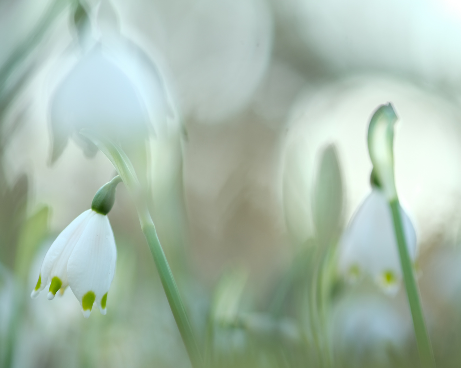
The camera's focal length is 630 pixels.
From the camera, how far is the snowdrop flower cluster at [83, 255]?
A) 2.9 inches B) 5.4 inches C) 10.1 inches
=> B
Range to the white petal at [93, 260]?
A) 3.1 inches B) 5.4 inches
=> B
Could you estimate how far the spot at [162, 98] is from the camera?
A) 6.0 inches B) 3.4 inches C) 1.1 inches D) 2.0 inches
=> A
At what distance from the camera does the spot at [87, 61] appear?
A) 6.0 inches B) 2.7 inches C) 4.0 inches
=> A
Depth estimate for the spot at [64, 115], please.
A) 2.9 inches B) 5.8 inches C) 11.4 inches D) 1.5 inches
=> B
